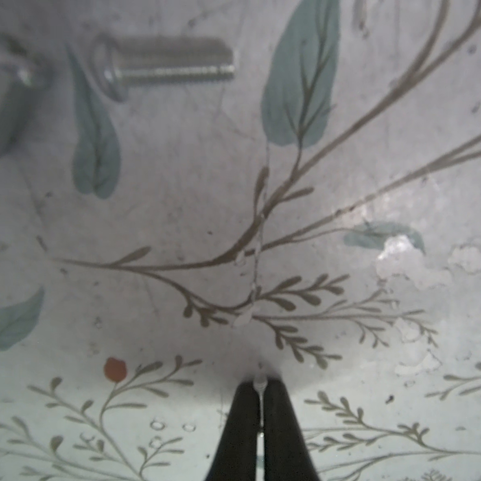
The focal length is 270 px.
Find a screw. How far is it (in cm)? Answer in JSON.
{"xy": [134, 62], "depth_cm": 5.1}
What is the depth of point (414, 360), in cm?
8.8
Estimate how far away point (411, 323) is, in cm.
8.1
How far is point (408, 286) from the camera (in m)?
0.07
